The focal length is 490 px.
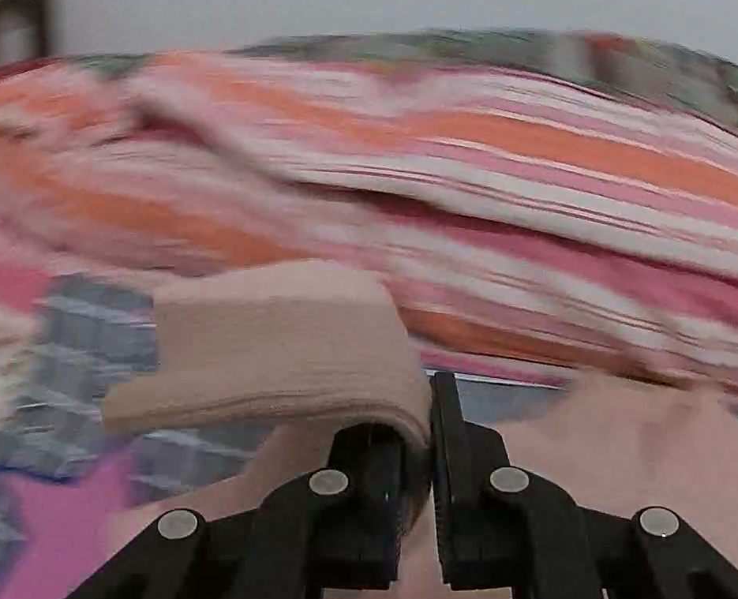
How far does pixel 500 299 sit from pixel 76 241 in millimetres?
376

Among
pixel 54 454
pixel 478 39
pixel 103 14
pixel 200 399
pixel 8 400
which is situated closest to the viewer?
pixel 200 399

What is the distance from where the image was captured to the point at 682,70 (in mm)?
354

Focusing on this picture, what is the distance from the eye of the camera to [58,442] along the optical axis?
10.96 inches

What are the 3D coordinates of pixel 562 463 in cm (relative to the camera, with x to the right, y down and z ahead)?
(11.8, 10.4, 27.4)

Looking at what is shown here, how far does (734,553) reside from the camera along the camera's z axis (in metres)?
0.211

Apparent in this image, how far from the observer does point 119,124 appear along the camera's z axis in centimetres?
39.0

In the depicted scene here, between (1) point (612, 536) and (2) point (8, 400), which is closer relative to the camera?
(1) point (612, 536)

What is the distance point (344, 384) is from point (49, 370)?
1.064 feet

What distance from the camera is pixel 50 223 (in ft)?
1.305

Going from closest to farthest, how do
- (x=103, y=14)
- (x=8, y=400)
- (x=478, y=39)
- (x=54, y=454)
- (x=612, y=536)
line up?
1. (x=612, y=536)
2. (x=54, y=454)
3. (x=8, y=400)
4. (x=478, y=39)
5. (x=103, y=14)

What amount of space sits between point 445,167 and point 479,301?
3.67 inches

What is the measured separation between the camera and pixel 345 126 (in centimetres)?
34.5

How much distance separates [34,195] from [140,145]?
0.140m

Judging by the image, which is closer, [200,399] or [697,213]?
[200,399]

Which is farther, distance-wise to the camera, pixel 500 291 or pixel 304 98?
pixel 304 98

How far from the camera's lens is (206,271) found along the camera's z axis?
1.220 feet

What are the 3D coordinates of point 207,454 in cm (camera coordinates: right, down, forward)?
(-10.6, 10.1, 29.5)

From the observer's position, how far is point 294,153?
0.331m

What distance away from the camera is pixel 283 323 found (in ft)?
0.379

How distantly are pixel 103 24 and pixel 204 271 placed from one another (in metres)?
0.657

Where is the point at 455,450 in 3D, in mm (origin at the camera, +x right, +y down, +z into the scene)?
(17, 30, 91)

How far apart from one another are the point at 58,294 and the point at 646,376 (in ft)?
1.505
